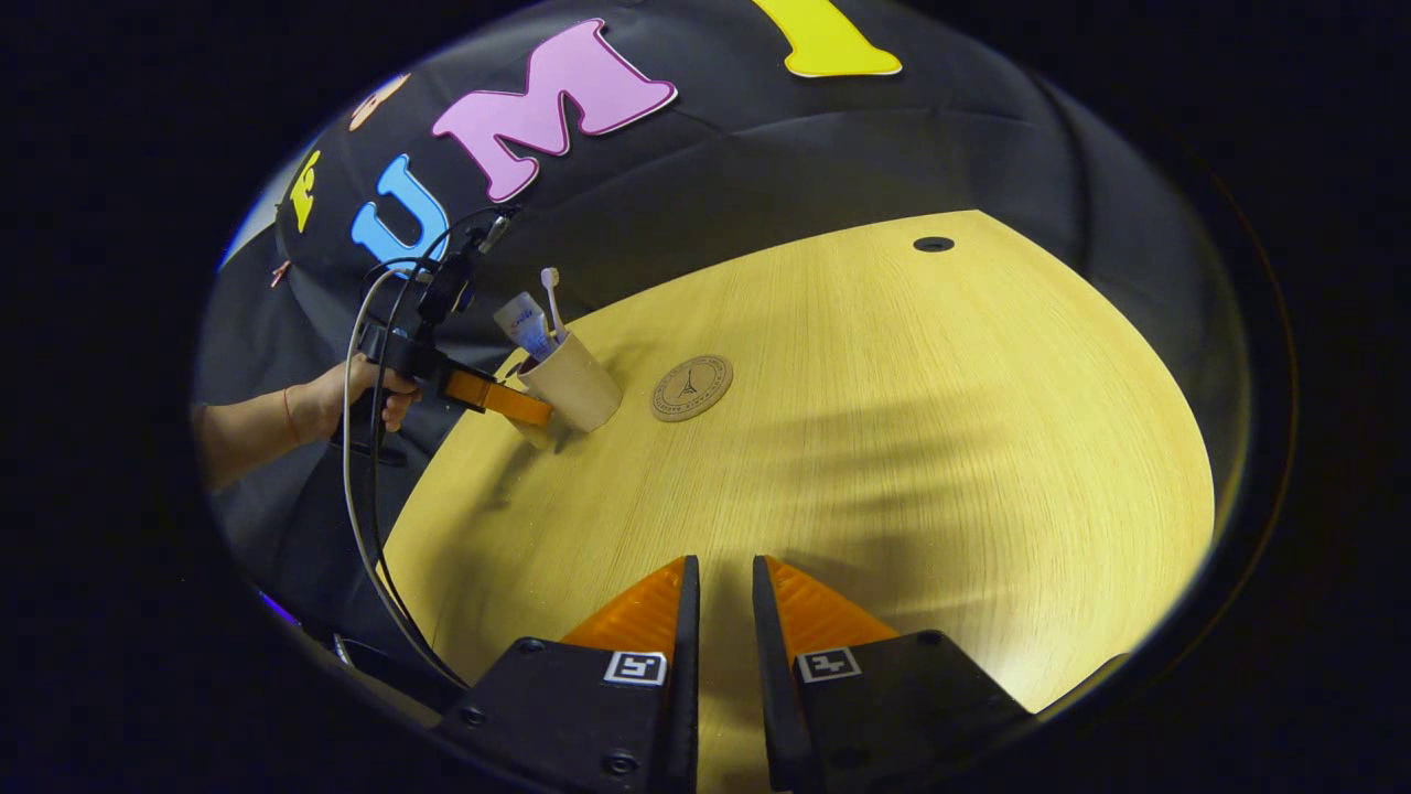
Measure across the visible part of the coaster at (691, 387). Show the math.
Physical size ~ 9.5 cm
Edges: (652, 413), (729, 363)
Size in pixels = sqrt((729 - 652)**2 + (413 - 363)**2) = 92 px
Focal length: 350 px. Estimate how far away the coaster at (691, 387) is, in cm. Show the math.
Depth = focal length * physical size / size in pixels = 350 * 9.5 / 92 = 36.1 cm
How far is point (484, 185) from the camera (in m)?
0.402
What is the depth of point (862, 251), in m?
0.403
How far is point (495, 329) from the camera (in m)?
0.758
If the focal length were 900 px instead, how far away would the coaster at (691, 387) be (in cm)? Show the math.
Depth = focal length * physical size / size in pixels = 900 * 9.5 / 92 = 92.9 cm
